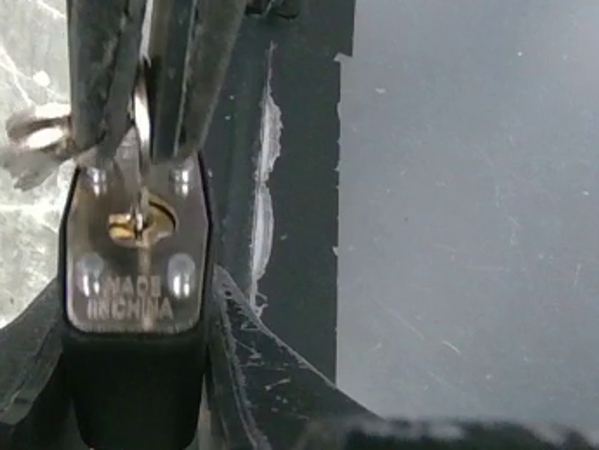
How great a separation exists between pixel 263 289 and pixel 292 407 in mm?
370

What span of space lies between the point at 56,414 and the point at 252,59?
1.485 feet

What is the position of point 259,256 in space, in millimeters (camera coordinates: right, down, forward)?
(-26, 18, 457)

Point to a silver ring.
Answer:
(37, 132)

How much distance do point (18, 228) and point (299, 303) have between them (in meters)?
0.171

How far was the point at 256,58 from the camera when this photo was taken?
50.8cm

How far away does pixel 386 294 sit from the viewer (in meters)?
0.483

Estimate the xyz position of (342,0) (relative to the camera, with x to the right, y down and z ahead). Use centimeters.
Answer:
(3.0, -16.5, 55.5)

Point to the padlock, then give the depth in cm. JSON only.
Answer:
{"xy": [136, 277], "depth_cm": 9.1}

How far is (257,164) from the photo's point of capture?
0.479m

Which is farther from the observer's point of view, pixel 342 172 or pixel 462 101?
pixel 462 101

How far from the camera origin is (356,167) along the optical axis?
19.98 inches

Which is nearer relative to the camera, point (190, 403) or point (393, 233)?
point (190, 403)

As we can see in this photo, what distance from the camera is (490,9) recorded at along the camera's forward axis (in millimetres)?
612

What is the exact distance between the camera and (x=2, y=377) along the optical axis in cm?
8.3

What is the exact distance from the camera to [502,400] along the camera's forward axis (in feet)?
1.604

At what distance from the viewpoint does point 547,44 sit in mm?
622

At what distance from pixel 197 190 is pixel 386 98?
1.506 ft

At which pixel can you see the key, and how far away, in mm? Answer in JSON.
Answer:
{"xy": [139, 185], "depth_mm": 88}

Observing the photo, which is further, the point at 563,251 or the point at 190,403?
the point at 563,251
